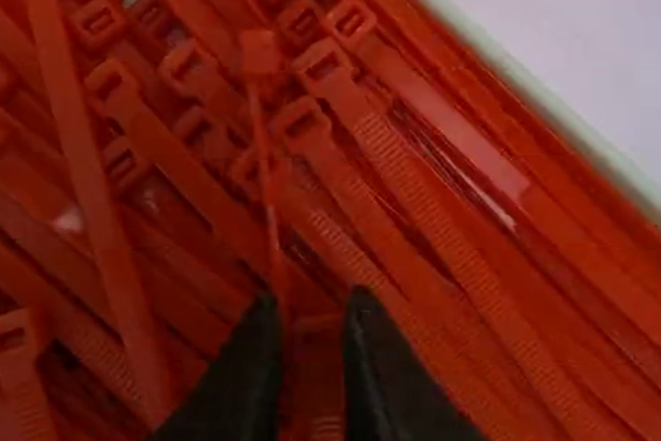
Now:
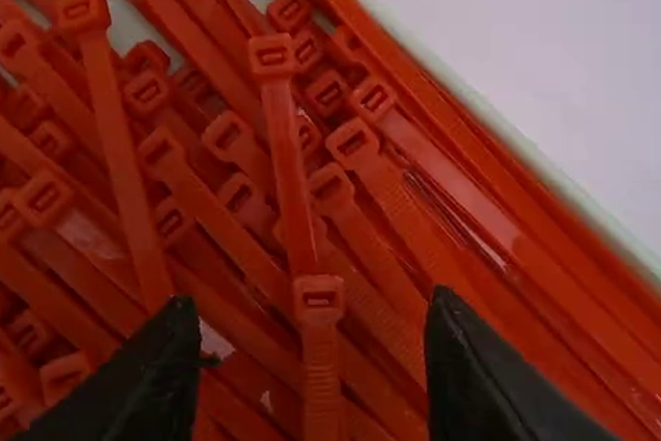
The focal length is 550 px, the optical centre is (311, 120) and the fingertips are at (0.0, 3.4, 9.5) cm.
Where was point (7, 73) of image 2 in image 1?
out of view
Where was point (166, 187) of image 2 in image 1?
[117, 126]
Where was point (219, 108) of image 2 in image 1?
[180, 39]
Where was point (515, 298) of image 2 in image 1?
[514, 250]
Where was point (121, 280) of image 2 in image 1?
[67, 231]
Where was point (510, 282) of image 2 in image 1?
[509, 233]
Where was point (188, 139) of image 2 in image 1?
[144, 73]
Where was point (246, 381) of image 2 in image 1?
[203, 334]
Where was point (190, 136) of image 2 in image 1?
[145, 70]
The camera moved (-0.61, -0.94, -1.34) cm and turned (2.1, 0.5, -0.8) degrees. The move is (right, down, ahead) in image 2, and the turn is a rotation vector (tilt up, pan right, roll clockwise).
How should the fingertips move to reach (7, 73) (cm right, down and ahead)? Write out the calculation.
Same point in image 1: out of view, so can't triangulate
Estimated depth ≈ 12.1 cm
Right of the camera = (x − centre x) × depth / focal length = (7 − 311) × 12.1 / 550 = -6.7 cm
Down from the camera = (y − centre y) × depth / focal length = (73 − 120) × 12.1 / 550 = -1.0 cm
From the fingertips = (right, down, depth) − fingertips = (-6.7, -1.0, 12.1) − (0.0, 3.4, 9.5) = (-6.7, -4.4, 2.6) cm
Between the fingers? no
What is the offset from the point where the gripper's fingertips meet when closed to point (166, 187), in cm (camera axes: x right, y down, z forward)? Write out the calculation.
Same point in image 1: (117, 126)
Lens distortion: small
With the camera's turn undone = (117, 126) rotated by (-2.1, -0.5, 0.8) degrees = (111, 143)
Shift in x = 111 − 166 = -55 px
Pixels from centre = 111 − 311 = -200 px
Depth = (focal length × move right − pixels from centre × move ahead) / shift = (550 × (-0.61) − (-200) × (-1.34)) / (-55) = (-335.5 − 268) / (-55) = -603.5 / (-55) = 11.0 cm
Right of the camera = (x − centre x) × depth / focal length = (166 − 311) × 11.0 / 550 = -2.9 cm
Down from the camera = (y − centre y) × depth / focal length = (187 − 120) × 11.0 / 550 = 1.3 cm
From the fingertips = (right, down, depth) − fingertips = (-2.9, 1.3, 11.0) − (0.0, 3.4, 9.5) = (-2.9, -2.1, 1.5) cm
Between the fingers? no
